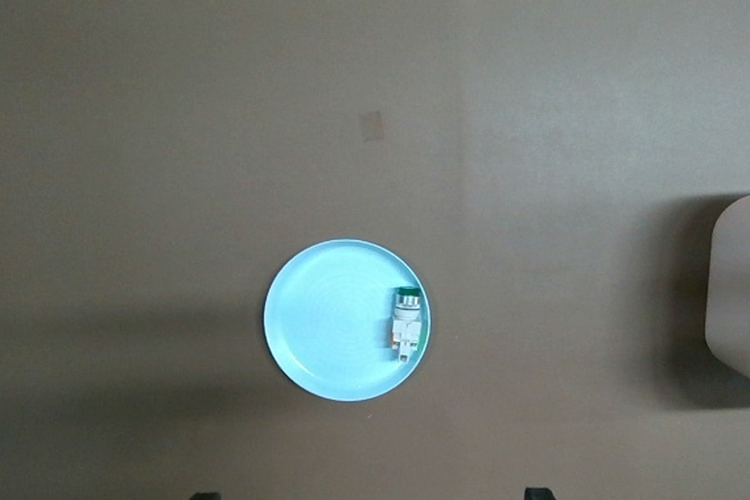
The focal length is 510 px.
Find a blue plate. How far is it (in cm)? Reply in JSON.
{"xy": [332, 296], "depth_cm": 57.8}
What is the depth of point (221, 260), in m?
0.569
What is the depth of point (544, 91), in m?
0.546
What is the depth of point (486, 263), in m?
0.579
